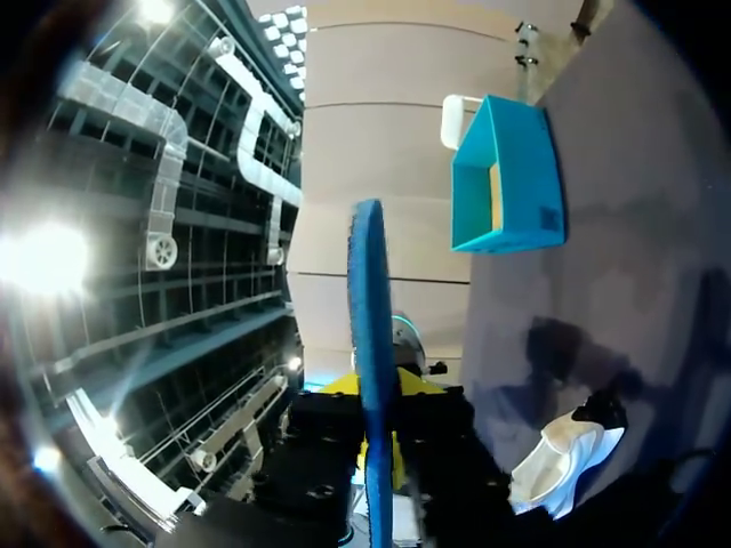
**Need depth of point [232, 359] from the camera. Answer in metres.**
Roughly 4.562 m from the viewpoint.

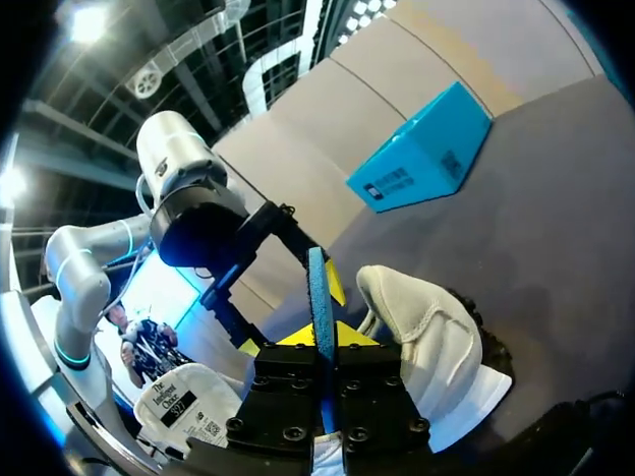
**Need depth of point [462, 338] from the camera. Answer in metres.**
Roughly 0.081 m from the viewpoint.

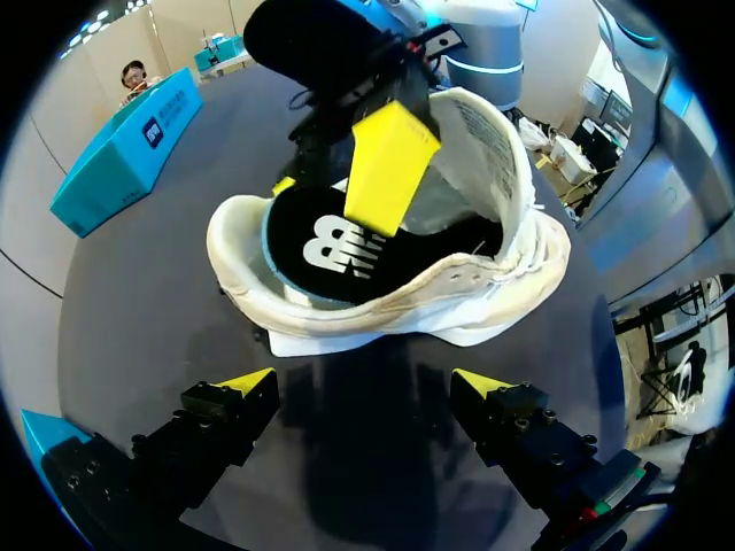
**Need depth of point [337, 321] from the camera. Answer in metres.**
Roughly 0.113 m from the viewpoint.

